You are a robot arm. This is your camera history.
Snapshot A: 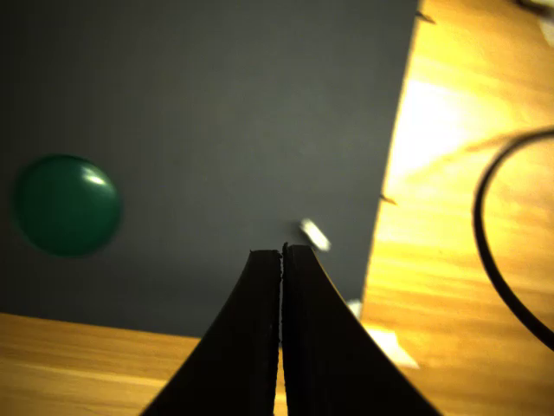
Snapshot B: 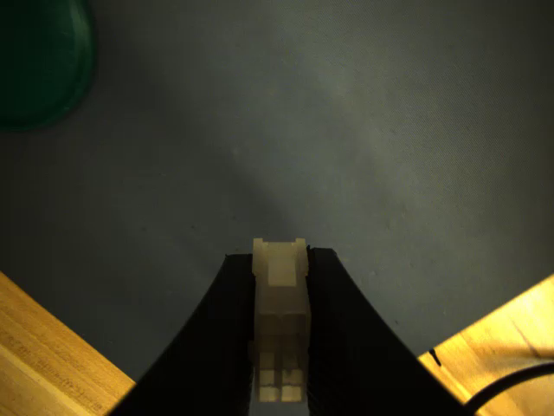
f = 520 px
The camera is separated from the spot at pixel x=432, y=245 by 23.3 cm.
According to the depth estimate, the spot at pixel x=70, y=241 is 22.9 cm from the camera.
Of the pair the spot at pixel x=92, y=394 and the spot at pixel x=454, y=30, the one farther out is the spot at pixel x=92, y=394.
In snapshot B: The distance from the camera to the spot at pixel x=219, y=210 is 22.6 cm.
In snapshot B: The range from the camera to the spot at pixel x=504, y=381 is 25.6 cm.
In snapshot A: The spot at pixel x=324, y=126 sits 36.7 cm from the camera.
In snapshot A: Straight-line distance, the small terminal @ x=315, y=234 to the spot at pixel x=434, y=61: 14.9 cm.
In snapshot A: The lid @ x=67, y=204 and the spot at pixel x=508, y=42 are 32.6 cm apart.
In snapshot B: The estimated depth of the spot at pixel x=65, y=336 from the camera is 24.5 cm.
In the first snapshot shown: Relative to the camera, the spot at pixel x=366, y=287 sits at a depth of 38.1 cm.
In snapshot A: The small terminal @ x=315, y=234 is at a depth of 36.1 cm.
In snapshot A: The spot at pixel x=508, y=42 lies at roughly 38.1 cm from the camera.
